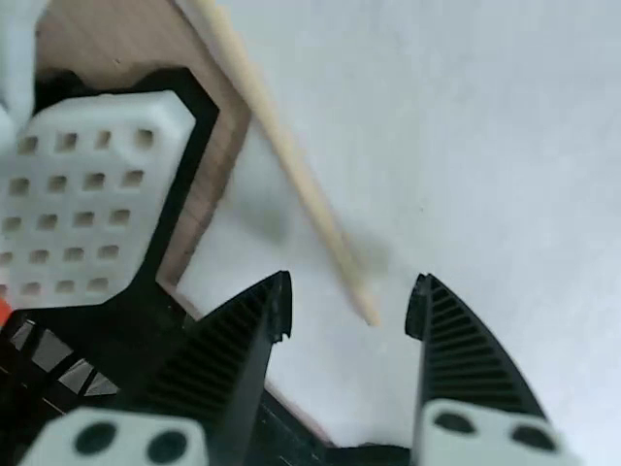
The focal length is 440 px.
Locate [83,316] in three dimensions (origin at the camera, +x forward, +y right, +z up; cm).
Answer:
(15.1, -7.5, -3.1)

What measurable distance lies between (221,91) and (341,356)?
0.10 meters

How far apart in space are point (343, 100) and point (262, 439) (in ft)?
0.45

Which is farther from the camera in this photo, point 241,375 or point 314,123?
point 314,123

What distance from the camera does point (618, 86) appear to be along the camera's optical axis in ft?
0.37

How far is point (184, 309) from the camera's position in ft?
0.52

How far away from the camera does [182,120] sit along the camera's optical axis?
0.381ft

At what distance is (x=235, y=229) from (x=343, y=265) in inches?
1.46

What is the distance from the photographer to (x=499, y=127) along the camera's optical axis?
12.2 cm

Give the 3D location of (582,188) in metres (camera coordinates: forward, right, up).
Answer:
(0.127, 0.080, 0.011)

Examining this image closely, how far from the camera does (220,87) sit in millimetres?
121

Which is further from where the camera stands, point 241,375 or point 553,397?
point 553,397

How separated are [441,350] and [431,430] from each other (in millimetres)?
24

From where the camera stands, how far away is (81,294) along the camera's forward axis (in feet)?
0.44

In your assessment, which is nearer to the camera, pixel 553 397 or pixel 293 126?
pixel 293 126

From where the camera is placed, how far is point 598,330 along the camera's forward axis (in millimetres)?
149

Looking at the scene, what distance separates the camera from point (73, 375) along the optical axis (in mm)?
165

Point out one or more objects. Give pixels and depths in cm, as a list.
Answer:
- loose chopstick (292,175): 13.1 cm
